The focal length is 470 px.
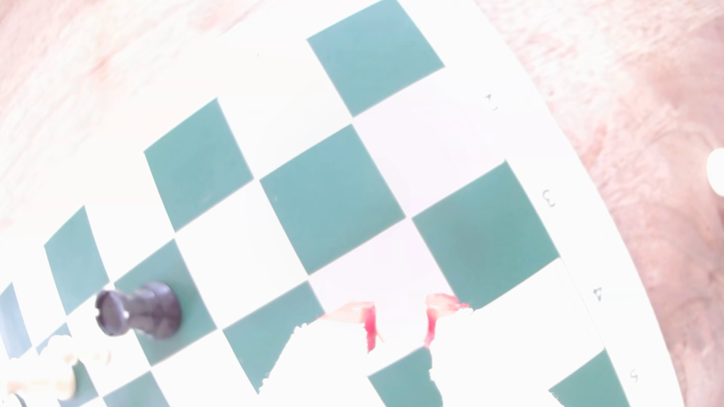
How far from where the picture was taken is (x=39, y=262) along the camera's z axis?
157 mm

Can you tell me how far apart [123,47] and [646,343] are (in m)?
0.247

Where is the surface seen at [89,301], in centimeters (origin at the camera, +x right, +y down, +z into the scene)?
(-12.0, 3.6, 15.3)

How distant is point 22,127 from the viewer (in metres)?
0.168

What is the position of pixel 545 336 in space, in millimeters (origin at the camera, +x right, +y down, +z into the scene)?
(54, 41, 140)

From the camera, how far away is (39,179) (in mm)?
162

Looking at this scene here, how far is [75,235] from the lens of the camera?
6.17 inches

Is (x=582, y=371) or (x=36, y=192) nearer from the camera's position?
(x=582, y=371)

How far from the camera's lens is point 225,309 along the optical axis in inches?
5.85

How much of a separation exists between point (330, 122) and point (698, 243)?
14.7 centimetres

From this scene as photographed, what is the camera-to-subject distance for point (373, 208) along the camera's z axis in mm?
149

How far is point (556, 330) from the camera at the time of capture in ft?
0.459

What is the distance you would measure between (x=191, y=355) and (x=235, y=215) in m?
0.054

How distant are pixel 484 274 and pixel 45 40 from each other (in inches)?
10.15

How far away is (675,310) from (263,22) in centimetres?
19.2

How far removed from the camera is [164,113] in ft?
0.521

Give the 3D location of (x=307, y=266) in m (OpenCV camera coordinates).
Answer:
(-0.023, 0.017, 0.148)

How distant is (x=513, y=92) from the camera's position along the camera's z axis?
150mm

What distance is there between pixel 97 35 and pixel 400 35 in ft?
0.488
